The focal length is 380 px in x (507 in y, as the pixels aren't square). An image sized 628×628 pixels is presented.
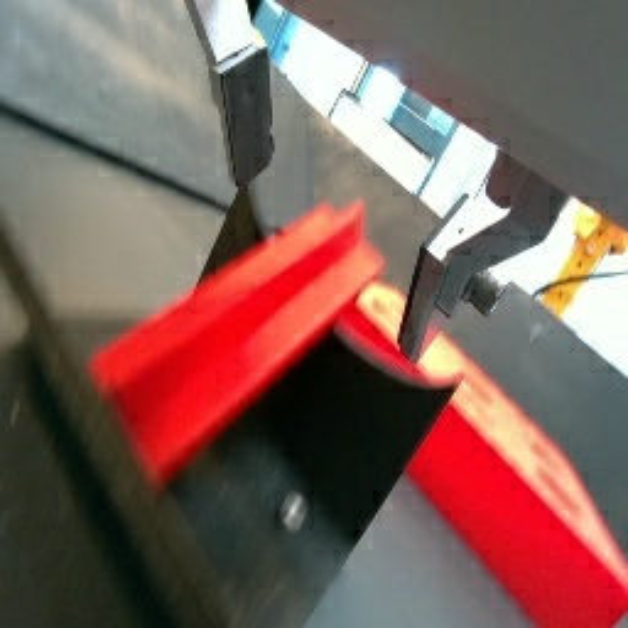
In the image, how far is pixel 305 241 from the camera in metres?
0.14

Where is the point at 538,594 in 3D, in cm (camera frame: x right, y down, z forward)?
(13.7, 12.5, 22.5)

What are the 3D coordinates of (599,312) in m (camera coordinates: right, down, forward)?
(1.302, -0.004, 1.685)

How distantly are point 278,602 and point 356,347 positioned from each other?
2.98 inches

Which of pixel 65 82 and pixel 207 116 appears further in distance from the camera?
pixel 207 116

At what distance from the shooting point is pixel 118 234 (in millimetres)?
235

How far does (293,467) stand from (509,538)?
154 millimetres

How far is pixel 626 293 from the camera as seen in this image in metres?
1.68

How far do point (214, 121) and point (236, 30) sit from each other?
1.064 ft

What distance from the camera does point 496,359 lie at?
0.52 m

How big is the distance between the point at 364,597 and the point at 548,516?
13.8 cm

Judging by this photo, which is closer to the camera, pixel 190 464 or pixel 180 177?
pixel 190 464

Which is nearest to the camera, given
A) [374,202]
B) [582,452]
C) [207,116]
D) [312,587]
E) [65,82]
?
[312,587]

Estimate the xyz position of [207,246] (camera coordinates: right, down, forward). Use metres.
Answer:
(-0.083, -0.042, 0.318)

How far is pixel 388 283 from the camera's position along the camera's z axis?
58.2 centimetres

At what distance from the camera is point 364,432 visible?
154 mm

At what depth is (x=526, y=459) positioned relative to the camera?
0.861 feet

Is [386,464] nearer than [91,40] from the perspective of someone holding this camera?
Yes

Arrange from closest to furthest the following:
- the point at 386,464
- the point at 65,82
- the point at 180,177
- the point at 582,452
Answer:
the point at 386,464 < the point at 65,82 < the point at 180,177 < the point at 582,452

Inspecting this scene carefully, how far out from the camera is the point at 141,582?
103 mm

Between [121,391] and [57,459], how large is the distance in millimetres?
37

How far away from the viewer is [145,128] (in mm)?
341

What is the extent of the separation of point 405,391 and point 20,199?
0.20 m
